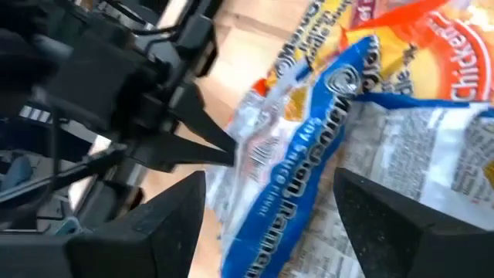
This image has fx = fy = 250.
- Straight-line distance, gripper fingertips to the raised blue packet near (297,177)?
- 4.2 cm.
